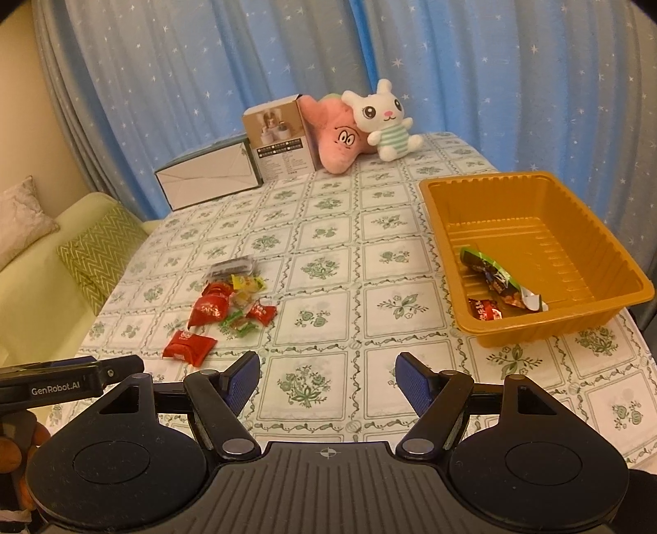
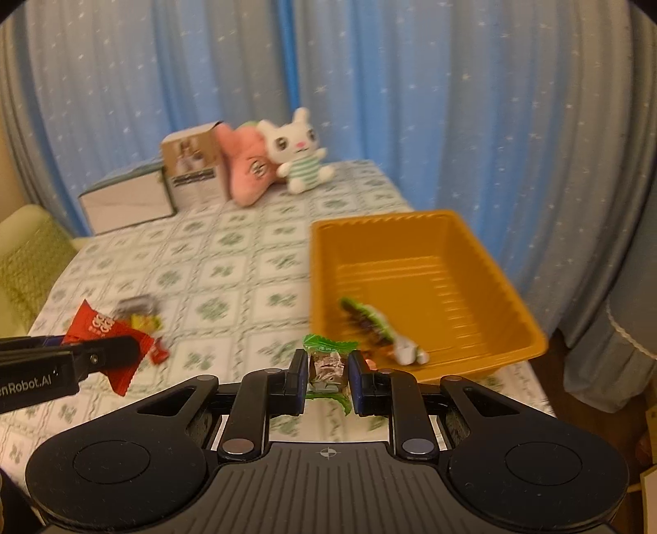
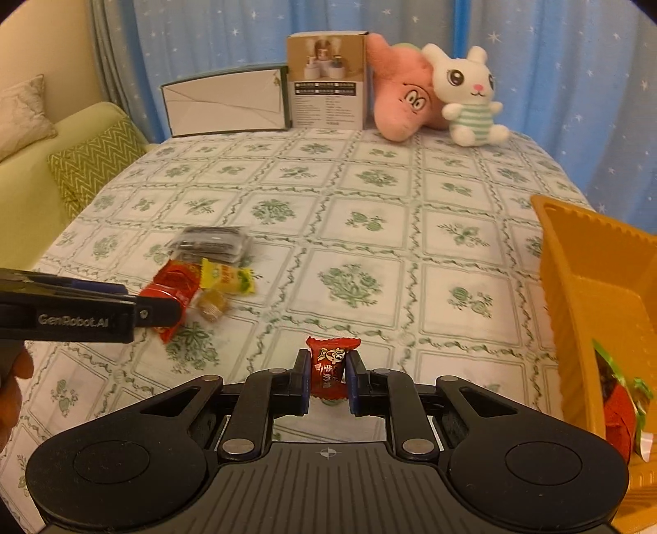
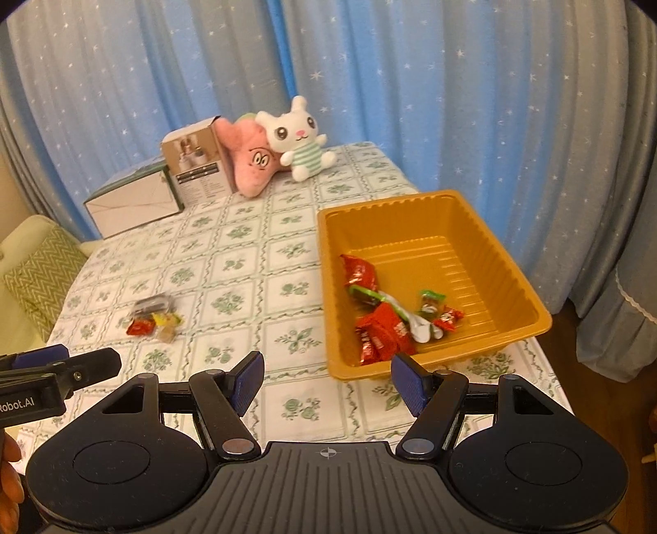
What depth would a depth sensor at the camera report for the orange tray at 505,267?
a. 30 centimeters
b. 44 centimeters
a. 30 centimeters
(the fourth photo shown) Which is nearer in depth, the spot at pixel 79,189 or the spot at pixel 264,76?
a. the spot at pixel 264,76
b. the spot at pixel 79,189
a. the spot at pixel 264,76
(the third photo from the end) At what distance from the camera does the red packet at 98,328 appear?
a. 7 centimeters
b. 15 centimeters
b. 15 centimeters
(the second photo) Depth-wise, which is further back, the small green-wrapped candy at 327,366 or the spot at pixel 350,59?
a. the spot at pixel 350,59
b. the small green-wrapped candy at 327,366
a. the spot at pixel 350,59
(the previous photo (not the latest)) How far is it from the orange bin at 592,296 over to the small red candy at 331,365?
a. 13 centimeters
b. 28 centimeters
b. 28 centimeters
